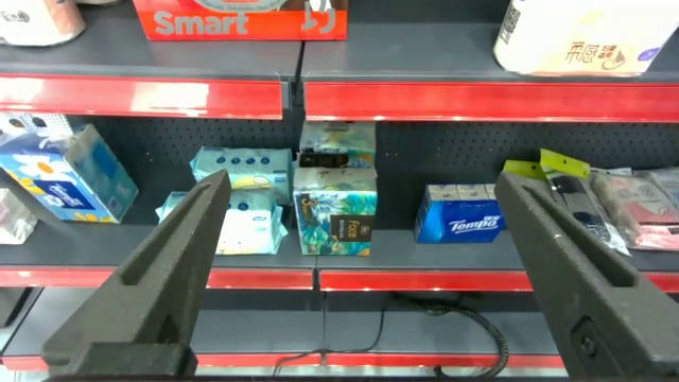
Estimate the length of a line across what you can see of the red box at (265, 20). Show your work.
Actual size ≈ 23.7 cm
Endpoints: (140, 20), (346, 20)
Size in pixels = 346 − 140 = 206 px
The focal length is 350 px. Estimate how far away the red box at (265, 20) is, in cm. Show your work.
Distance = focal length × actual size / size in pixels = 350 × 23.7 / 206 = 40.3 cm
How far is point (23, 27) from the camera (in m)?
0.379
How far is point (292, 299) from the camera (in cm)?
102.1
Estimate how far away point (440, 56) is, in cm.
39.1
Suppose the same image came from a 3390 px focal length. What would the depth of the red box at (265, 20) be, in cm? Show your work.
Distance = focal length × actual size / size in pixels = 3390 × 23.7 / 206 = 390.0 cm
